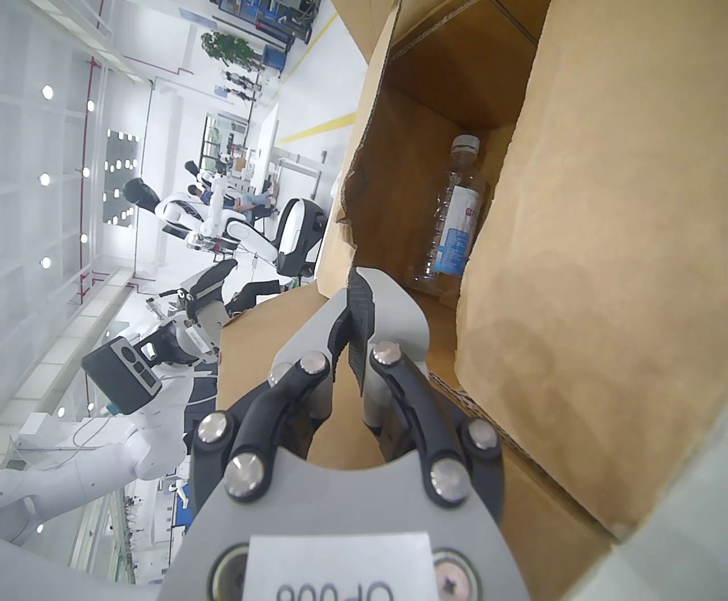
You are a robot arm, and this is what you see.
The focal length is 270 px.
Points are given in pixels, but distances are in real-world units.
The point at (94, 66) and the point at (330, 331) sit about 8.82 meters from each other.
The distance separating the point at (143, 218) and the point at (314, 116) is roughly 5.05 meters.
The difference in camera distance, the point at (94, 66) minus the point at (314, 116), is 1.87 meters.
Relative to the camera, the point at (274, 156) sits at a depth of 1.99 meters.
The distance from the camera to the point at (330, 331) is 0.10 meters.
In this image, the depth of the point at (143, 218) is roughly 5.93 meters.
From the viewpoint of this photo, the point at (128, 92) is 5.40 meters away.
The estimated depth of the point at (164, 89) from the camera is 5.48 meters.
